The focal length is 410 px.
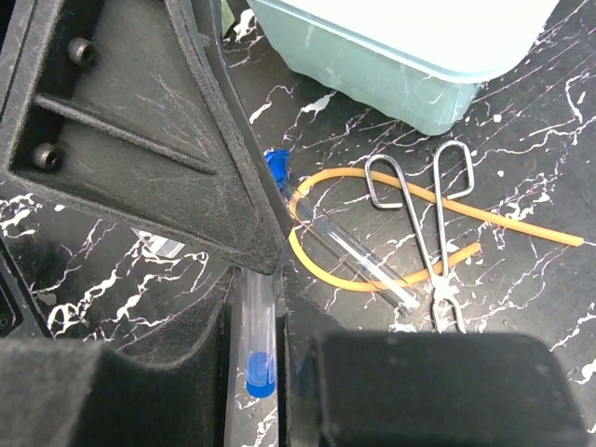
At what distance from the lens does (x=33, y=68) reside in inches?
3.74

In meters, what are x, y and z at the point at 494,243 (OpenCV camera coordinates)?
(0.156, 0.016, 0.327)

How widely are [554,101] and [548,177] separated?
6.6cm

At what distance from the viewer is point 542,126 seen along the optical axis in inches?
13.34

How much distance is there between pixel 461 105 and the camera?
0.289 metres

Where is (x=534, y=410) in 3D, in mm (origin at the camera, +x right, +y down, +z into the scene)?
(18, 14, 31)

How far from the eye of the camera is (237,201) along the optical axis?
12.1 centimetres

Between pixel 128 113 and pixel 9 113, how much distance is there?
29mm

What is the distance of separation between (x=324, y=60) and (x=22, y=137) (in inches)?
10.09

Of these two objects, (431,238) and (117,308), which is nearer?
(431,238)

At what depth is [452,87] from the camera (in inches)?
9.40

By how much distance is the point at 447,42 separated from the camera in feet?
0.702

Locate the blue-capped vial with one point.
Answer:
[259,335]

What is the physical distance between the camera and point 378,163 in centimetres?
35.8

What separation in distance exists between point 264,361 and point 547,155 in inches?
11.71

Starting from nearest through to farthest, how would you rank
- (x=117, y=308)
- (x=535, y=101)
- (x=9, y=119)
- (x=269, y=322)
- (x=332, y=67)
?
(x=9, y=119) → (x=269, y=322) → (x=332, y=67) → (x=535, y=101) → (x=117, y=308)

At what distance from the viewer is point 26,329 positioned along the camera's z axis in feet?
1.301

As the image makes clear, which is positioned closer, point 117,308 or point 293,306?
point 293,306
